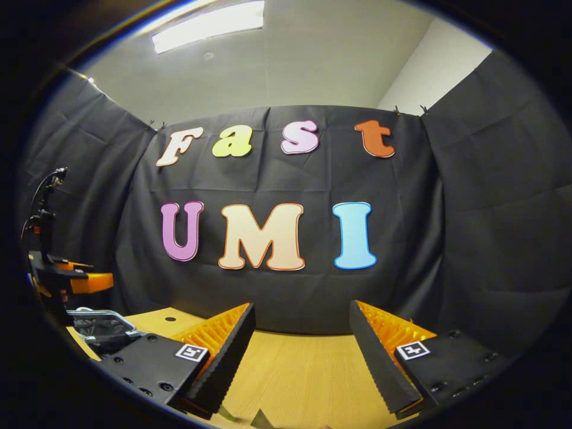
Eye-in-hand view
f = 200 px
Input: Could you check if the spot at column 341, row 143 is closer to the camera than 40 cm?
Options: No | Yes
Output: No
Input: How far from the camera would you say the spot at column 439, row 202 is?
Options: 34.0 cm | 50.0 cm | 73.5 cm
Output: 73.5 cm
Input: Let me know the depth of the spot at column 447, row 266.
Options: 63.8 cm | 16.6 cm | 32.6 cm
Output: 63.8 cm
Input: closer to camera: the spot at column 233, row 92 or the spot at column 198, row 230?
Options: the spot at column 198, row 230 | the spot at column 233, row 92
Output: the spot at column 198, row 230
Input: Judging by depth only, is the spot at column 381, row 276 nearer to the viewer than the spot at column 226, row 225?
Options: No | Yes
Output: Yes
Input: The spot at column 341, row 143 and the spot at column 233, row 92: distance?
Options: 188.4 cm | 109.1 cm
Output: 188.4 cm
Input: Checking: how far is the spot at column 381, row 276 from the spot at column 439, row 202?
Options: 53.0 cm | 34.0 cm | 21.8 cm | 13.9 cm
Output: 53.0 cm
